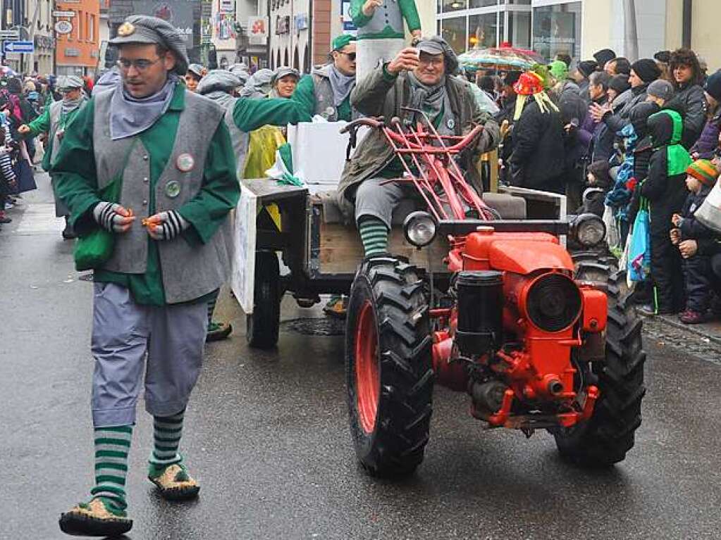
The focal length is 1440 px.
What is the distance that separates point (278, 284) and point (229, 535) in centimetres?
406

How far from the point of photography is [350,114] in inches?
432

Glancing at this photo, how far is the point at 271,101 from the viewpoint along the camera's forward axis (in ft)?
31.0

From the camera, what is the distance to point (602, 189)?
43.6 ft

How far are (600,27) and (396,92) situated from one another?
13291 mm

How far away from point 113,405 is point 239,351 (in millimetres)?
3961

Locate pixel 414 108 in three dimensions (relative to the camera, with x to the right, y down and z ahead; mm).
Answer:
(329, -982, 8734)

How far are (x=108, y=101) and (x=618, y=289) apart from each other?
8.03ft

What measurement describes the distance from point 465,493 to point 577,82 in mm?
11644

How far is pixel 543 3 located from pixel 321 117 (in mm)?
13886

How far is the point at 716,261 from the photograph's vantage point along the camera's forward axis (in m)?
10.6

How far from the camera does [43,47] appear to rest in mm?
73438

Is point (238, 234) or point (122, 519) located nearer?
point (122, 519)

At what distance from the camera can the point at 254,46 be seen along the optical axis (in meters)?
70.0

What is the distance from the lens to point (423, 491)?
247 inches

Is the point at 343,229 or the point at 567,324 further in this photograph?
the point at 343,229

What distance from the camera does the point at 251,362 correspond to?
924 centimetres

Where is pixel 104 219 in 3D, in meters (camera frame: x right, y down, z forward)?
(-1.01, -0.20, 5.70)

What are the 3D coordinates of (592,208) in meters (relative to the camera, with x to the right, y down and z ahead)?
(2.18, -0.58, 13.56)

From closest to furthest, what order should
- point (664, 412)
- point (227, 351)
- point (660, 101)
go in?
point (664, 412) < point (227, 351) < point (660, 101)

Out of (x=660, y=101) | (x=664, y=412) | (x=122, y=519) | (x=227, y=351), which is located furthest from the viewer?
(x=660, y=101)

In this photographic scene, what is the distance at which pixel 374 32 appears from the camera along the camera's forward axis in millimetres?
11266

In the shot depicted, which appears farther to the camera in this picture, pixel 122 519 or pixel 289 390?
pixel 289 390
